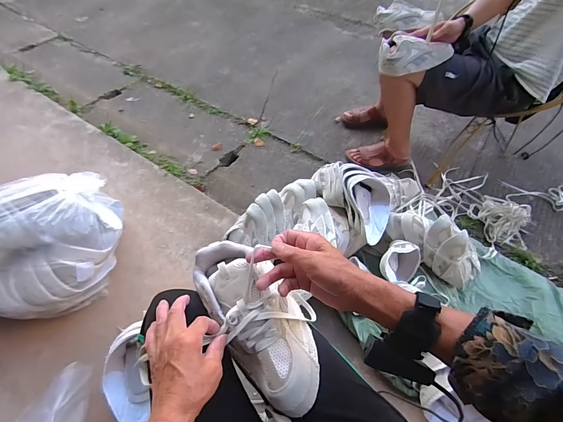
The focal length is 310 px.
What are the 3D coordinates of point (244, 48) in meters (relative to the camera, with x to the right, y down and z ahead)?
(-0.197, -0.860, 1.619)

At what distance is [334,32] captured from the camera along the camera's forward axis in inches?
66.02

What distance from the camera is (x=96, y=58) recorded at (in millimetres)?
1621

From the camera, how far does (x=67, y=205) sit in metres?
0.74

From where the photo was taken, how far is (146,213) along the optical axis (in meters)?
0.99

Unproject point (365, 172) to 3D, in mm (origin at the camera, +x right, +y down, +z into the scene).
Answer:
(243, -112, 879)

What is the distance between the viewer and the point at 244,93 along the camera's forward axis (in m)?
1.41

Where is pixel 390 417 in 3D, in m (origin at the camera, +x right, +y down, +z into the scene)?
(0.136, 0.256, 0.379)

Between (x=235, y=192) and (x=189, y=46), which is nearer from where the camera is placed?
(x=235, y=192)

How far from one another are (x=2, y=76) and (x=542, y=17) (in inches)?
83.19

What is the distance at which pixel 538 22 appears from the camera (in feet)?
2.54

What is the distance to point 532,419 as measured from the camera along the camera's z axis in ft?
0.82

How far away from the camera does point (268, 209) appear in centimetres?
83.7

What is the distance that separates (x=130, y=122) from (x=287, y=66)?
0.79 m

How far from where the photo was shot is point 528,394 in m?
0.24

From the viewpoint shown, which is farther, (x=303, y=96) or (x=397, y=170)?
(x=303, y=96)

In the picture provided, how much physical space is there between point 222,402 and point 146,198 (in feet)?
2.56

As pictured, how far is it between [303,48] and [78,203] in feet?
4.46

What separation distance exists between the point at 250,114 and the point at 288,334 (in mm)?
1116

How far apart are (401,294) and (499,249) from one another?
28.63 inches

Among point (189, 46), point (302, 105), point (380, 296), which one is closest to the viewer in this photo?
point (380, 296)

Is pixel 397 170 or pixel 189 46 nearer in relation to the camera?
pixel 397 170

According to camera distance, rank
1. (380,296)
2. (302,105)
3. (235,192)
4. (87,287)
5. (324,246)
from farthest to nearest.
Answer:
(302,105), (235,192), (87,287), (324,246), (380,296)
